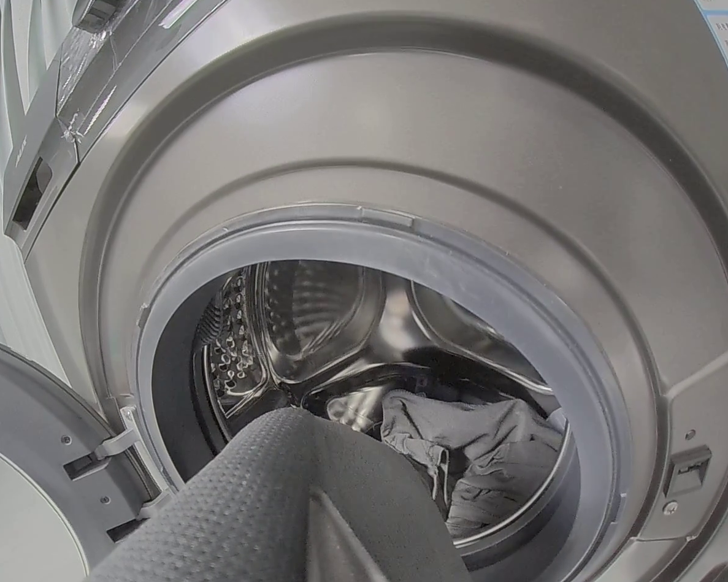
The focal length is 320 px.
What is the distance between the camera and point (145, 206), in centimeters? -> 15.4 centimeters
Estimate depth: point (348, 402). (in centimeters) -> 50.4 centimeters
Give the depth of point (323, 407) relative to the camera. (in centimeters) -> 51.9 centimeters
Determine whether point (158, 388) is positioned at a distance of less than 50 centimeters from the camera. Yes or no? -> Yes
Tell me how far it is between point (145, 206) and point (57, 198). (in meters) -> 0.110 meters
